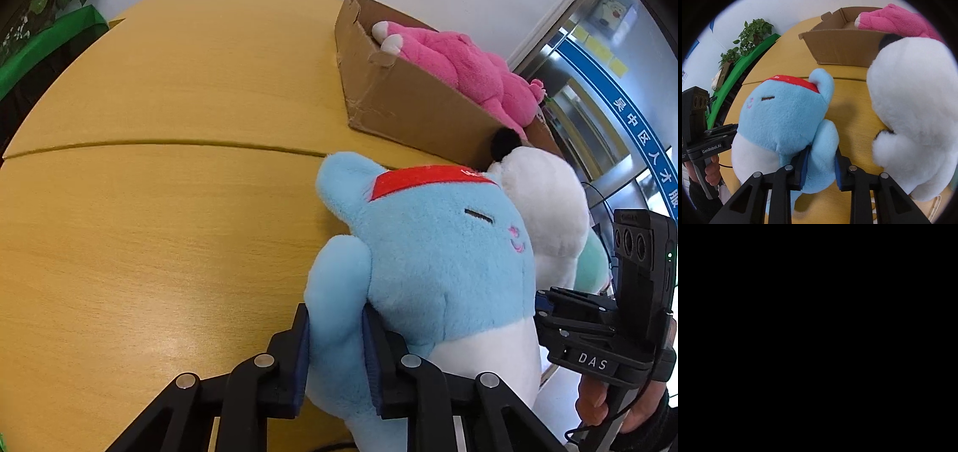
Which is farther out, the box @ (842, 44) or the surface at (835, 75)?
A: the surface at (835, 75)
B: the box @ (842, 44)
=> A
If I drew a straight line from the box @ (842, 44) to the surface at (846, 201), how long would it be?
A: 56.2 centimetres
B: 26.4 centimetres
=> B
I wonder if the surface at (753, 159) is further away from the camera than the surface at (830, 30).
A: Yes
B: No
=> B
